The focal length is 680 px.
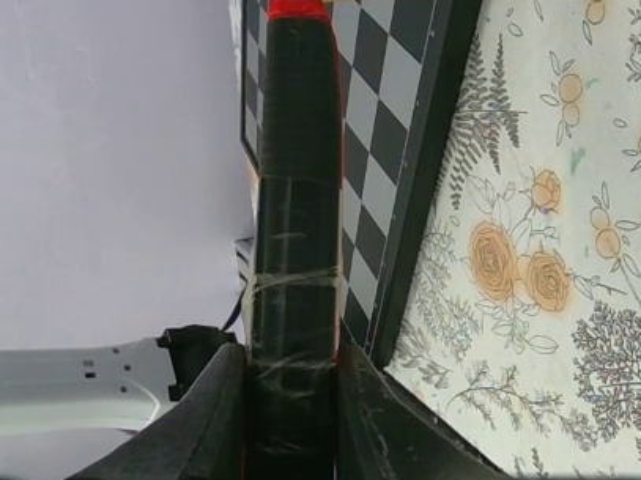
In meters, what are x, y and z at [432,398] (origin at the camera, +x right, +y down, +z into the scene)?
(0.069, 0.100, 0.424)

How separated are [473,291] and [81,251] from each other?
59.2 centimetres

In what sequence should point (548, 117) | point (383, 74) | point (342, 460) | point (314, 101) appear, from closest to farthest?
point (342, 460)
point (314, 101)
point (548, 117)
point (383, 74)

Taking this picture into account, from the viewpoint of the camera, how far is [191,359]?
1.816 feet

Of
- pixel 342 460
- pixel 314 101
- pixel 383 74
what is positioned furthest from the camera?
pixel 383 74

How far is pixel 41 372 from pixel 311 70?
423mm

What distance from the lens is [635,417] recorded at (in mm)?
261

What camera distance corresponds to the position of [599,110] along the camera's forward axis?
0.254m

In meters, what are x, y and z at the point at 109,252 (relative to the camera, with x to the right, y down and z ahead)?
(-0.261, 0.016, 0.832)

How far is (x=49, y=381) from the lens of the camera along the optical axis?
0.486 metres

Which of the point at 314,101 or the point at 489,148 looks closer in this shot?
the point at 314,101

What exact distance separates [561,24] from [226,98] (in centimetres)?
62.2

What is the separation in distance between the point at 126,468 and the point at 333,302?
0.059 metres

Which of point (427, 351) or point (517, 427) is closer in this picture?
point (517, 427)

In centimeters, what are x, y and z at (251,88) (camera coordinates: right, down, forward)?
(-6.3, -13.5, 61.5)

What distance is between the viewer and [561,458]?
12.16 inches

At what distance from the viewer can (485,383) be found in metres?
0.359

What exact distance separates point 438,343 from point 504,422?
67mm

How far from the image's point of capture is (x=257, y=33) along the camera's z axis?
1.826 ft

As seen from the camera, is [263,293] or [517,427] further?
[517,427]

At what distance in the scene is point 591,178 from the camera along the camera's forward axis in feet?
0.866

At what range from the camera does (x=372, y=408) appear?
10.0 cm

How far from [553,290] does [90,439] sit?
76.6 cm
